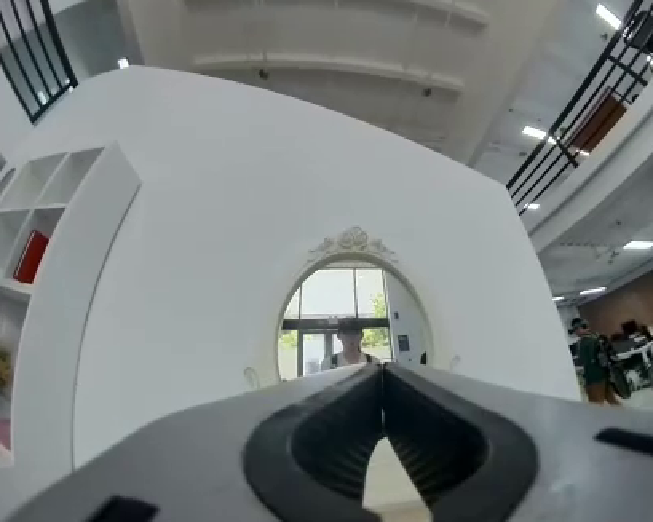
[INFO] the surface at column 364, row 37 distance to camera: 3.19 m.
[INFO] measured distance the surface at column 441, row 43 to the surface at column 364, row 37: 1.42 m.
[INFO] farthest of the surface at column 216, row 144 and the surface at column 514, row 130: The surface at column 514, row 130.
